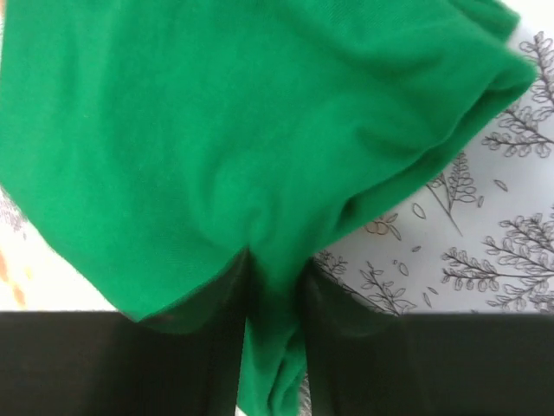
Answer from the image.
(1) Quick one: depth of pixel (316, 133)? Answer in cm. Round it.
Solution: Estimated at 12 cm.
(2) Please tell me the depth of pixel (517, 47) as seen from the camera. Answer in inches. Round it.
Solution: 4 in, roughly.
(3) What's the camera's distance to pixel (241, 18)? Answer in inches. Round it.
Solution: Around 5 in.
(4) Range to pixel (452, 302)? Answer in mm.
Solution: The camera is 124 mm from pixel (452, 302).
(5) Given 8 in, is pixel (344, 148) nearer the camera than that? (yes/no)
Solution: Yes
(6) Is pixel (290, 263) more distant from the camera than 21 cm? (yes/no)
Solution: No
